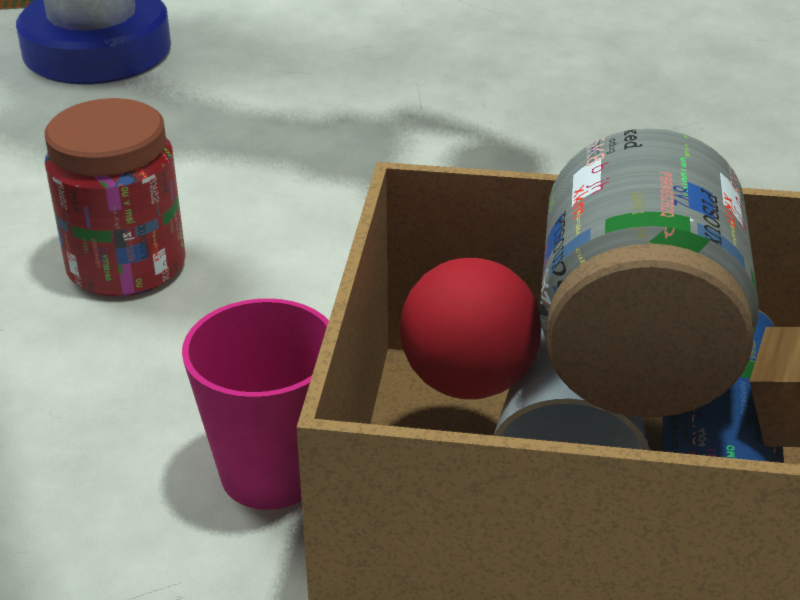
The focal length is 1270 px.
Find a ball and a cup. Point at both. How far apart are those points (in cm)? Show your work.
Ball: pixel (470, 328), depth ≈ 56.8 cm
Cup: pixel (254, 420), depth ≈ 57.1 cm
Gap across the image ≈ 10.5 cm
Depth gap = 57.1 − 56.8 = 0.3 cm
Total distance = √(gap across the image² + depth gap²) = √(10.5² + 0.3²) = 10.5 cm
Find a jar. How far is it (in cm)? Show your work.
Position in the image: (114, 196)
Edges: (101, 99), (126, 295)
Span in pixels = √((126 − 101)² + (295 − 99)²) = 198 px
True span ≈ 11.5 cm
Distance from the camera = focal length × true span ÷ span in pixels = 1270 × 11.5 ÷ 198 = 73.8 cm
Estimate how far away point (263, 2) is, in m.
1.09
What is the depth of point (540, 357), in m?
0.61
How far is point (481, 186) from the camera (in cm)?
64.0
